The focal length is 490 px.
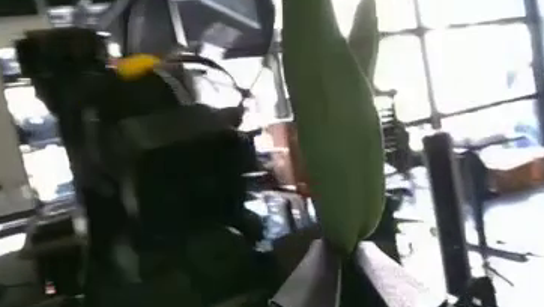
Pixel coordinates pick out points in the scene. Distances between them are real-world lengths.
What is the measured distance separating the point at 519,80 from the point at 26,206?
4.415 meters

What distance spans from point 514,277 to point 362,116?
2.980 metres

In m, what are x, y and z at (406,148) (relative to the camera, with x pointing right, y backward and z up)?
(0.703, -2.509, 0.026)

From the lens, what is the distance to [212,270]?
0.206m

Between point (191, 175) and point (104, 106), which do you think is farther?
point (104, 106)

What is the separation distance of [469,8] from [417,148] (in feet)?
8.159

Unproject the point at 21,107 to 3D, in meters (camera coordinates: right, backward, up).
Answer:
(-1.353, -2.759, 0.245)

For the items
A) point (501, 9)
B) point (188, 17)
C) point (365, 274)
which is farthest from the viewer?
point (501, 9)

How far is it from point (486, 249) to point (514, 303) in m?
0.765

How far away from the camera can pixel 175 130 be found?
0.212 meters

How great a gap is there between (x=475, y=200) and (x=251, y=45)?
195.8 centimetres

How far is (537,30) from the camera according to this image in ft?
15.347

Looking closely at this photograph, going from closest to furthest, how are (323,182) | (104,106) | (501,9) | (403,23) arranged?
(323,182) → (104,106) → (403,23) → (501,9)

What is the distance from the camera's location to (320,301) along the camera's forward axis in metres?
0.073

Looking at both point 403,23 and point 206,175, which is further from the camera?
point 403,23

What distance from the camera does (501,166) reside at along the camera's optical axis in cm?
437.7

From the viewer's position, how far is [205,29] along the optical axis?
357.7 centimetres

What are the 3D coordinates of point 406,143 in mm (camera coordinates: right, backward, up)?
(703, -2509, 50)

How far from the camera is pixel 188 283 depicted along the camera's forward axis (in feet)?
0.664

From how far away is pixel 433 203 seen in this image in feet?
7.874

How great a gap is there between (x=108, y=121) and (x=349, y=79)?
17.8cm

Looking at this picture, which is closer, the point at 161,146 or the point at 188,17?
the point at 161,146

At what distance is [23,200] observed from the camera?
2.716 metres
